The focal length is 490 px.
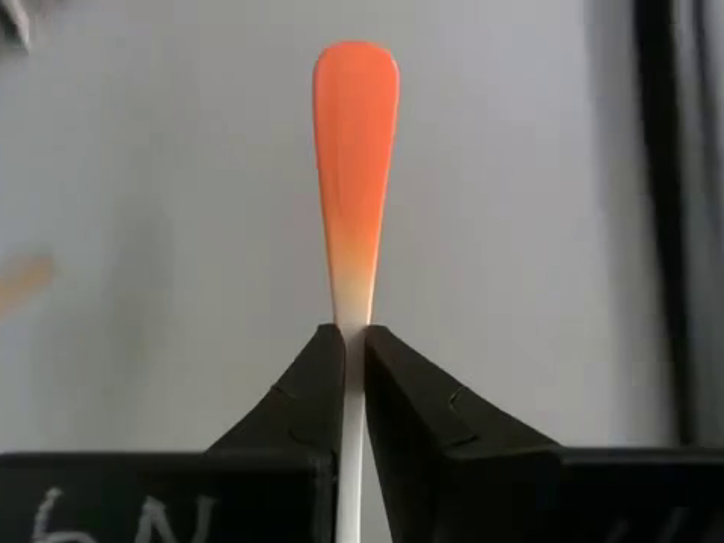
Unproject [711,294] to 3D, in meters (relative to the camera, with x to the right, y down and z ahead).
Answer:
(0.122, 0.008, 0.184)

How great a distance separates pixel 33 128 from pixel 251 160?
61 mm

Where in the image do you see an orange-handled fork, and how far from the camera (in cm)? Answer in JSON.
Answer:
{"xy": [355, 166], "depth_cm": 10.5}

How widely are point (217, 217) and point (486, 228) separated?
89mm

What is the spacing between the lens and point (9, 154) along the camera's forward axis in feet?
0.411

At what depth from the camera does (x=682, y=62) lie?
7.13 inches

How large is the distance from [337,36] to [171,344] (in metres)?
0.108

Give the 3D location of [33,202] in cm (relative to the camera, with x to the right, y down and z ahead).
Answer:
(-9.1, -1.9, 12.7)

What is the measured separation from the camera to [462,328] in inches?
6.67

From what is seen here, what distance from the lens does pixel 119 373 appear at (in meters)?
0.136

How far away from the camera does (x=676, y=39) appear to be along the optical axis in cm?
18.4

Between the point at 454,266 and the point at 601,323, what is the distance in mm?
62

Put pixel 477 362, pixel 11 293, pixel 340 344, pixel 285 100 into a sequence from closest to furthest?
pixel 340 344 → pixel 11 293 → pixel 285 100 → pixel 477 362

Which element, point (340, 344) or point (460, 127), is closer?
point (340, 344)

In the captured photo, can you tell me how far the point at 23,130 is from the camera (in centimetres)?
12.6

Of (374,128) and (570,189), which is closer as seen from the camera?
(374,128)

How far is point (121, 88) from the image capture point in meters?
0.134

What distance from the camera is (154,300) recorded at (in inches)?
5.45
